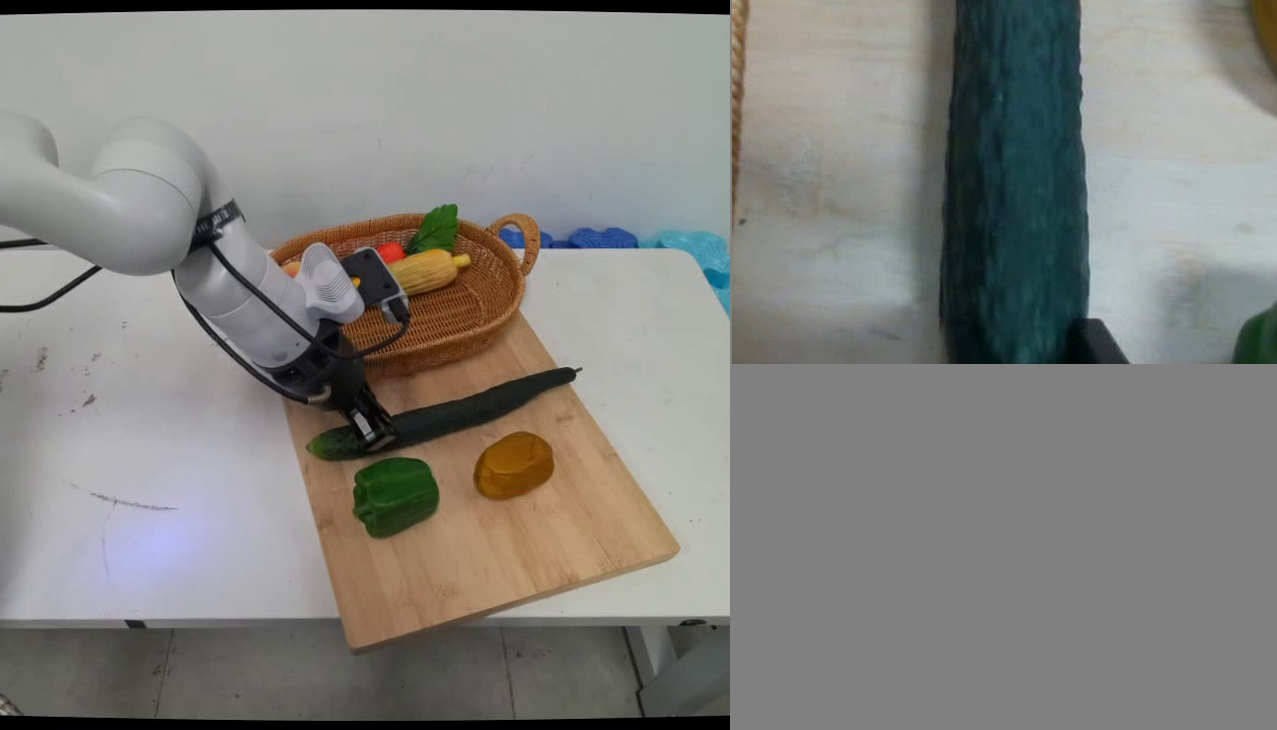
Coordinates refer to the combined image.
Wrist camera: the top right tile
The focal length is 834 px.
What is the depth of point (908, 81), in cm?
22.6
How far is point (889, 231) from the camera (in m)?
0.22
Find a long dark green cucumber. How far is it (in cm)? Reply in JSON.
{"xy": [1014, 150], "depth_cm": 19.3}
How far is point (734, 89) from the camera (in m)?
0.17
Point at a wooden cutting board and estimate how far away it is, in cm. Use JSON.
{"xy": [835, 217], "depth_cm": 22.0}
